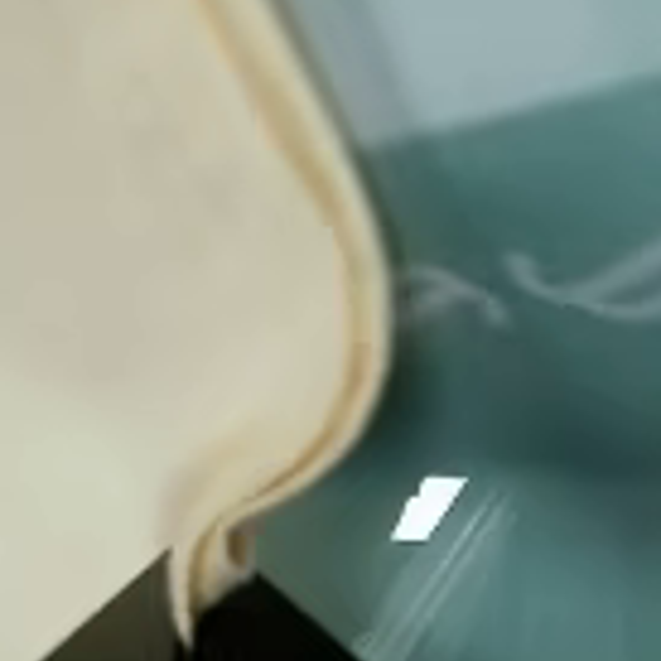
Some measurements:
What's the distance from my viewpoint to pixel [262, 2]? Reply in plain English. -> Pixel [262, 2] sits 139 mm from the camera.
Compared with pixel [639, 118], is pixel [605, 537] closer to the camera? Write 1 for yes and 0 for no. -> 0
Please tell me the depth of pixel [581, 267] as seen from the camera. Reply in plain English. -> From the look of it, pixel [581, 267] is 139 mm from the camera.
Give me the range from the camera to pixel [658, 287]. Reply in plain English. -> Relative to the camera, pixel [658, 287] sits at a depth of 136 mm.
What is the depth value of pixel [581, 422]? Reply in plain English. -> Seen from the camera, pixel [581, 422] lies at a depth of 152 mm.
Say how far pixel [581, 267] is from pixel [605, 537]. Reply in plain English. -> As the crow flies, pixel [581, 267] to pixel [605, 537] is 43 mm.
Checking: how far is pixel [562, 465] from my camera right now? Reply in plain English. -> Pixel [562, 465] sits 157 mm from the camera.
